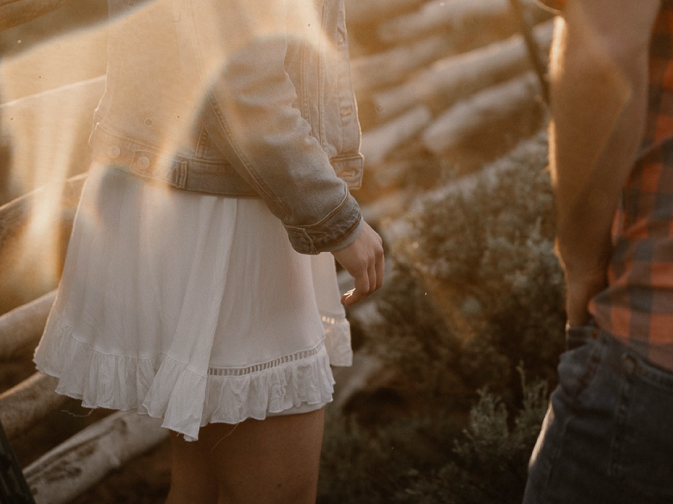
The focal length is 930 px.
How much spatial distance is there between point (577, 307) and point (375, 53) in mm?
4159

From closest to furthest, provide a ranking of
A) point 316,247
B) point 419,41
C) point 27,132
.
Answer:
point 316,247 < point 27,132 < point 419,41

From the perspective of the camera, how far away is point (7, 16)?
253cm

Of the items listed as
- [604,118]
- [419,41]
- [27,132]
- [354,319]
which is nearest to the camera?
[604,118]

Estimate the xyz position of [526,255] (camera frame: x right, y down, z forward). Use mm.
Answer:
(741, 12, 3589)

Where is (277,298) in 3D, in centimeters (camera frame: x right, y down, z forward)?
(-11, 8, 173)

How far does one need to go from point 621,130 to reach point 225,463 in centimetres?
107

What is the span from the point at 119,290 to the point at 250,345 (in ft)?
0.86

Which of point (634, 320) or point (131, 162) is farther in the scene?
point (131, 162)

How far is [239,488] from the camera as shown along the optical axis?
181 cm

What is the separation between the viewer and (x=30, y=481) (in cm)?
280

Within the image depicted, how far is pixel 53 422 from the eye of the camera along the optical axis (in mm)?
3731

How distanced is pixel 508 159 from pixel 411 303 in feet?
4.68

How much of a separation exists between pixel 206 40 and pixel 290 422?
72cm

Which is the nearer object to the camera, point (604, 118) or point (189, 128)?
point (604, 118)

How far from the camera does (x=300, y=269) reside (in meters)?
1.76

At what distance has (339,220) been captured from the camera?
1.59m

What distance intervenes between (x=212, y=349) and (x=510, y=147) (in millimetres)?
4914

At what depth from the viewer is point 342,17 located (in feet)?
5.82

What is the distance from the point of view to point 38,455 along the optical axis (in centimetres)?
364

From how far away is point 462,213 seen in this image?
159 inches

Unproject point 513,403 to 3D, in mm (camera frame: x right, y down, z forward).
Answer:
(645, 550, 3370)

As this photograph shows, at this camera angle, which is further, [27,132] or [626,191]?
[27,132]
